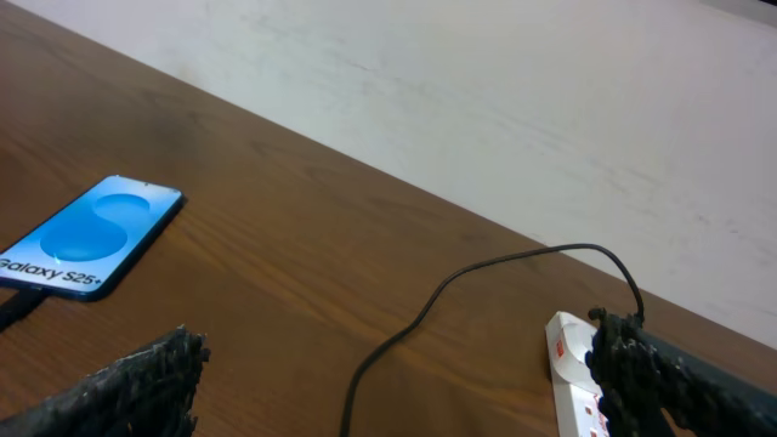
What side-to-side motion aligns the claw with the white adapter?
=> Should be 6.3 in to the right.
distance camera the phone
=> About 11.3 in.
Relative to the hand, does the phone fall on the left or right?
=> Left, I think.
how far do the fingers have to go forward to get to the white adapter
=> I'd say 7.8 in.
